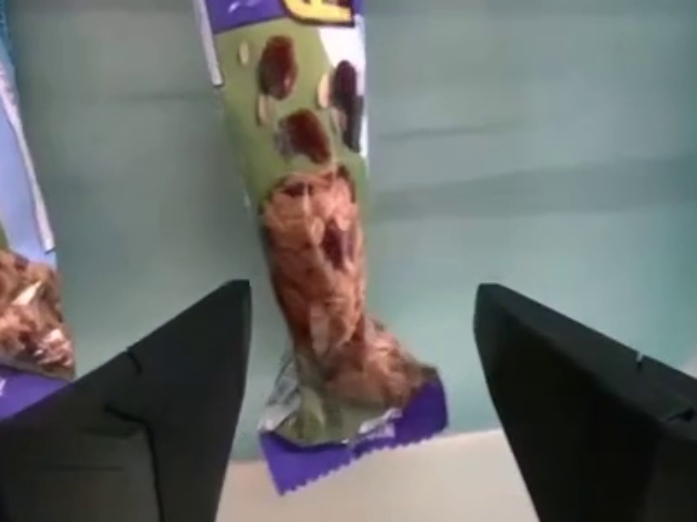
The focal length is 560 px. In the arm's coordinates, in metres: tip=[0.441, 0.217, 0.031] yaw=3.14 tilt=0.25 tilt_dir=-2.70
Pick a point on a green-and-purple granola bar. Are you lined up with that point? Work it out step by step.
Green-and-purple granola bar: at (311, 228)
Where the gripper would land: (375, 311)
Offset right in the picture: about -0.013 m
Offset up in the picture: about 0.018 m
Picture right, in the arm's axes = (cos(yaw), sin(yaw)) = (cos(3.14), sin(3.14)) = (-1.000, 0.002)
Picture up, in the arm's axes = (-sin(yaw), cos(yaw)) = (-0.002, -1.000)
Move = offset right * picture right + offset up * picture up = -0.013 * (-1.000, 0.002) + 0.018 * (-0.002, -1.000) = (0.013, -0.018) m
New position = tip + move = (0.441, 0.217) + (0.013, -0.018) = (0.454, 0.199) m
Distance to move = sqrt(0.013^2 + (-0.018)^2) = 0.022 m
Lined up (within 0.02 m)? 0.022 >= 0.02, so no
